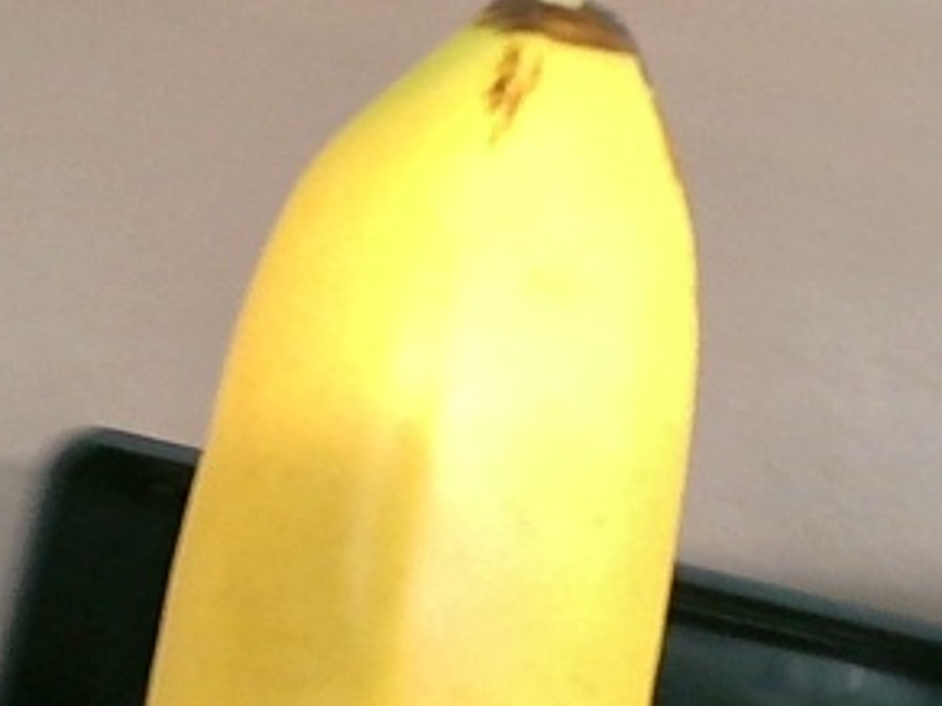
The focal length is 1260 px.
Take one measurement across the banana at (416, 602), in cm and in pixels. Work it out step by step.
True size ≈ 4.4 cm
Endpoints: (172, 565), (662, 640)
Apparent size = √((662 - 172)² + (640 - 565)²) = 496 px
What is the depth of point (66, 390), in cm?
38.0
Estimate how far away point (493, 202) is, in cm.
10.6
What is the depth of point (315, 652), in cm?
9.9
